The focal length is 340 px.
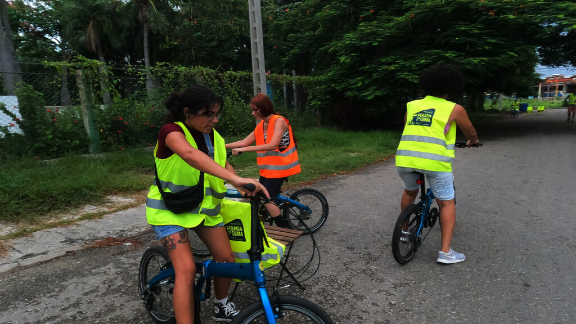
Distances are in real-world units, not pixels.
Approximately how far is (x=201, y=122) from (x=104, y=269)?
2.24 m

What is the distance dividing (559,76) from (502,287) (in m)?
78.3

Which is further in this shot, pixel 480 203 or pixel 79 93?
pixel 79 93

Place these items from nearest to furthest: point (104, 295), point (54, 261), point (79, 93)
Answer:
point (104, 295)
point (54, 261)
point (79, 93)

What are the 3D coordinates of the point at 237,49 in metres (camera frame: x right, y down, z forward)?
(-3.31, -7.33, 22.22)

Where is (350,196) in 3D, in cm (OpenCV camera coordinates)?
(103, 57, 568)

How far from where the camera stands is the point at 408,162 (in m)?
3.23

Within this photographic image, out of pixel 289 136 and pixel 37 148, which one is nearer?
pixel 289 136

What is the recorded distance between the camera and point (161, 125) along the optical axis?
868 cm

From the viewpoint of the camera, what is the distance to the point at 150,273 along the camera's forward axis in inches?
101

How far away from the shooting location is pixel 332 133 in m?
12.6

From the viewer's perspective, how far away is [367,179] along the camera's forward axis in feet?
22.5

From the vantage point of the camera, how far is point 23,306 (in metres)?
2.71

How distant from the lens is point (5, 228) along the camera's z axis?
415cm

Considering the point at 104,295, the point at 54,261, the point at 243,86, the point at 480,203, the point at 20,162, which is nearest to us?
the point at 104,295

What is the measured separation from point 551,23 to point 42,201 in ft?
47.1

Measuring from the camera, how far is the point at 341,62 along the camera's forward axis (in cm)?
1243

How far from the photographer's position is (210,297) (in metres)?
2.80

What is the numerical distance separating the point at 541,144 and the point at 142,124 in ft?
39.9

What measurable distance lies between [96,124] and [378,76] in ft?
28.8

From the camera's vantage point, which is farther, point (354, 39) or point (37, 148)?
point (354, 39)

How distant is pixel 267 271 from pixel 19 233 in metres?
3.06

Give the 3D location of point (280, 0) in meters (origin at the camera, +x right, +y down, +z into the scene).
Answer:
(-0.52, -11.18, 23.62)
